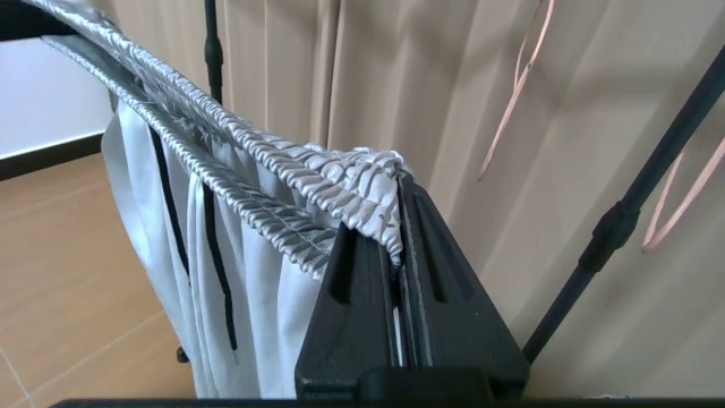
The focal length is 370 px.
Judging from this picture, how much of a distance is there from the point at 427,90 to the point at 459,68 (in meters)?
0.069

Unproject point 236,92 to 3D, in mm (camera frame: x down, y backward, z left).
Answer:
(-315, -1017, 343)

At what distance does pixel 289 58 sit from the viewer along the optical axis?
0.820m

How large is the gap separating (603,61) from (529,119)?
5.43 inches

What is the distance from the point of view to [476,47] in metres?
0.642

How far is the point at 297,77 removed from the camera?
0.847m

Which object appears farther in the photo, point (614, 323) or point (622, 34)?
point (614, 323)

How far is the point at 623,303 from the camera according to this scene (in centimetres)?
71.7

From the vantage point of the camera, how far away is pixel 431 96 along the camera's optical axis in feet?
2.289

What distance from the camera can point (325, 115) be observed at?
923 mm

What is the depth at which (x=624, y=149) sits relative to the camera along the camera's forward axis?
1.930 feet

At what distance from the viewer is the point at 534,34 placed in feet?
1.964

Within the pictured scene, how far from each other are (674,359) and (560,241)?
0.307 m

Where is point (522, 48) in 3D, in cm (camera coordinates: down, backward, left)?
(-26.7, -61.7, -27.5)

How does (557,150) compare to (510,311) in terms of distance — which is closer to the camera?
(557,150)

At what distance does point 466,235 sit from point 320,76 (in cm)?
50.4

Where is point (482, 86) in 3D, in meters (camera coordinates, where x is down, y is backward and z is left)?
(-0.225, -0.692, -0.230)

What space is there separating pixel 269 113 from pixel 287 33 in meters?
0.231

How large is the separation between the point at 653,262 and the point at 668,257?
2.5cm

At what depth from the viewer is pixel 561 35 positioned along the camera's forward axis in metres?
0.569

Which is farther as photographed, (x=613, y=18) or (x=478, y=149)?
(x=478, y=149)
